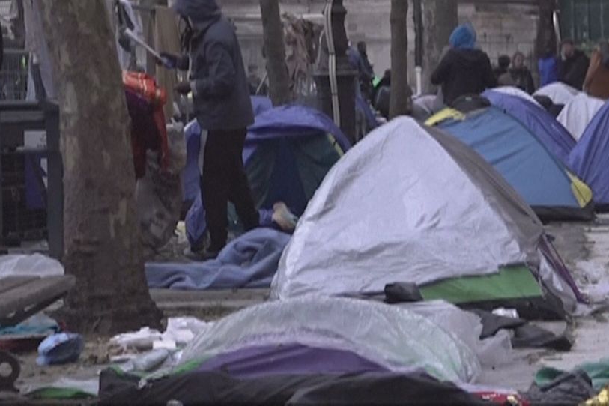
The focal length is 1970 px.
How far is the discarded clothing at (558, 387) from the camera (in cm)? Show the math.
Edges: (522, 397), (592, 383)
Physical span ≈ 27.5 cm
Span in the image = √((592 - 522)² + (397 - 383)²) = 71 px
Distance from the camera = focal length × physical span / span in the image = 1970 × 27.5 / 71 = 763.0 cm
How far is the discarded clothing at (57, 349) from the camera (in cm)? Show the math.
Edges: (37, 350), (83, 346)
Physical span ≈ 22.0 cm
Span in the image = √((83 - 37)² + (350 - 346)²) = 46 px
Distance from the camera = focal length × physical span / span in the image = 1970 × 22.0 / 46 = 942.2 cm
